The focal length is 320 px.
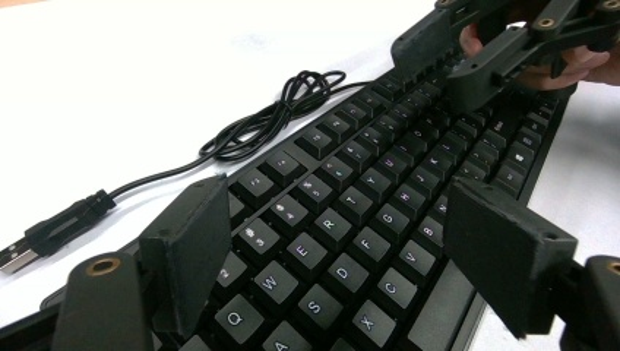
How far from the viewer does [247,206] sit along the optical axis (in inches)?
5.92

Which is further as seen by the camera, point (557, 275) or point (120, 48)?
point (120, 48)

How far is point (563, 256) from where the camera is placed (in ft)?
0.210

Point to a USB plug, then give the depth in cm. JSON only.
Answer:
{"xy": [44, 234], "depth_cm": 13.4}

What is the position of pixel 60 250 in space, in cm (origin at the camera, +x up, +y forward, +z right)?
(-3.3, 14.0, -11.1)

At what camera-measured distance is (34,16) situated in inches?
10.32

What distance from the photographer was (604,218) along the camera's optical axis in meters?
0.207

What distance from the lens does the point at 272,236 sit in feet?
0.452

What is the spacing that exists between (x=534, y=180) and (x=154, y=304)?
0.223 meters

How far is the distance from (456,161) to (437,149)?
0.014 meters

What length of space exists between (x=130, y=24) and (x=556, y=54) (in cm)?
32.3

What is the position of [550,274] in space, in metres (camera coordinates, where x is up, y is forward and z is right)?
(-0.020, 0.065, 0.050)

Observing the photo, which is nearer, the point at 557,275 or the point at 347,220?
the point at 557,275

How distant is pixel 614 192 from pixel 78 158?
352 millimetres

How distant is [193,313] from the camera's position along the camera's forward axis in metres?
0.075

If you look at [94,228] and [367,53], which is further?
[367,53]

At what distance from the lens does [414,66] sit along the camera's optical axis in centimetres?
20.5

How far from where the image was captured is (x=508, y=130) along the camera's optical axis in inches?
8.85
